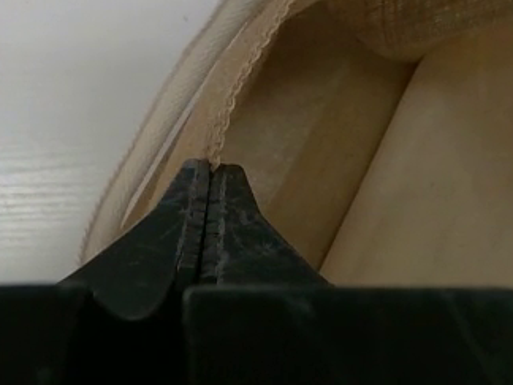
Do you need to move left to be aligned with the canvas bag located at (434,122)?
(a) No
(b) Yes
(a) No
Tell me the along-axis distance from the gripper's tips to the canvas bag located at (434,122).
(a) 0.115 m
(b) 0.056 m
(a) 0.115 m
